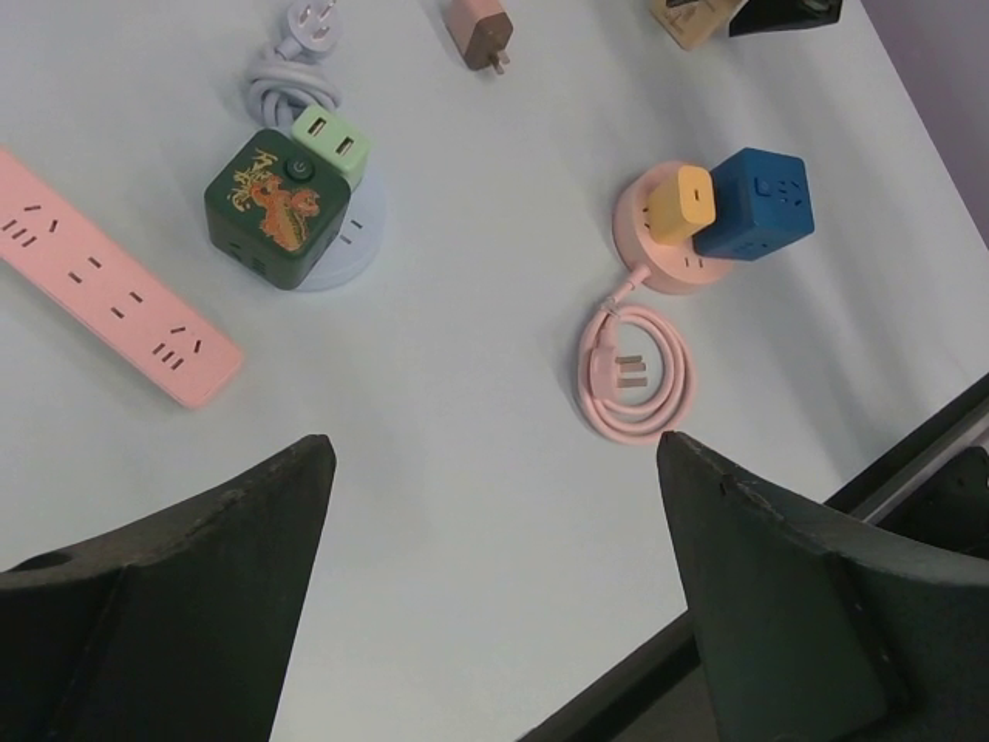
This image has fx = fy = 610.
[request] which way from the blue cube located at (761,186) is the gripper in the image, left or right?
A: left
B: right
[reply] A
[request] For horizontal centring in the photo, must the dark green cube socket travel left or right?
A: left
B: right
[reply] B
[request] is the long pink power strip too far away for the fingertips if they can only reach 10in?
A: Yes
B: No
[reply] A
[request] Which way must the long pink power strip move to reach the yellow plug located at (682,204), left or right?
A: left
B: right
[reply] B
